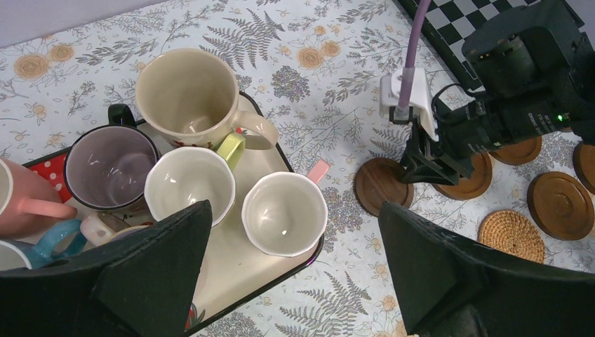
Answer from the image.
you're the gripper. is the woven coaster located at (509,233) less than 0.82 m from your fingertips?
yes

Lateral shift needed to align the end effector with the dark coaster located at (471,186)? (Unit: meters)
The sideways correction needed to align the end effector with the dark coaster located at (471,186) is 0.26 m right.

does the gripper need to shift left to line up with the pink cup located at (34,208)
yes

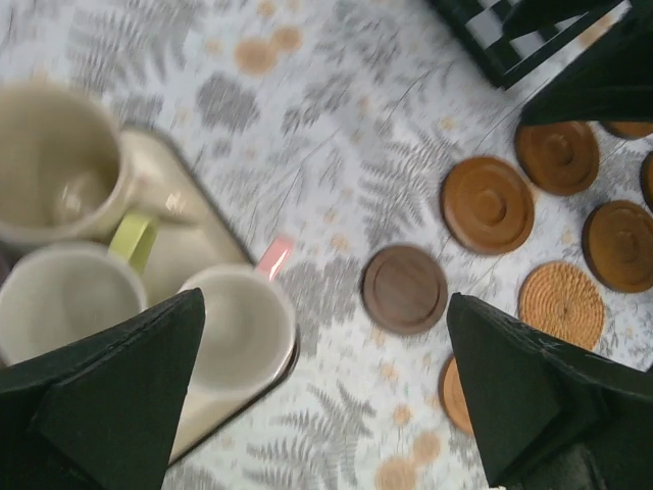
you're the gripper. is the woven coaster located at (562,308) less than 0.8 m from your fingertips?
yes

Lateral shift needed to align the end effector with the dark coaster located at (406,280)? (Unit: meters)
The sideways correction needed to align the end effector with the dark coaster located at (406,280) is 0.08 m right.

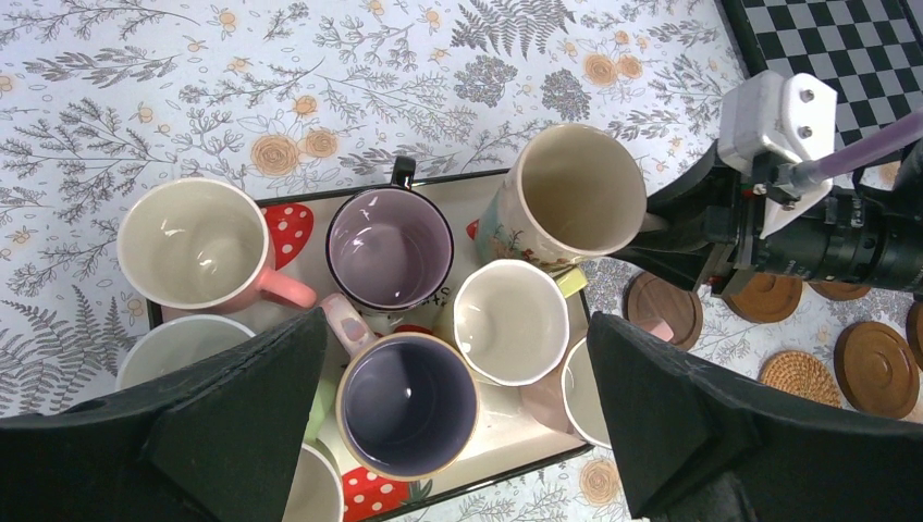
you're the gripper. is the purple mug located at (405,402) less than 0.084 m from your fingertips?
no

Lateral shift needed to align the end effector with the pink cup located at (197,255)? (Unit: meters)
The sideways correction needed to align the end effector with the pink cup located at (197,255) is 0.21 m left.

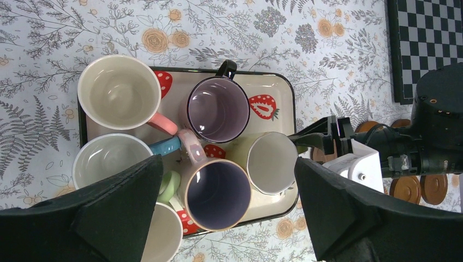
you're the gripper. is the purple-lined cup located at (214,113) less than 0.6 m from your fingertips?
yes

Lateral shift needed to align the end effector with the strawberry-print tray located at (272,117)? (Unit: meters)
The sideways correction needed to align the end effector with the strawberry-print tray is 0.08 m right.

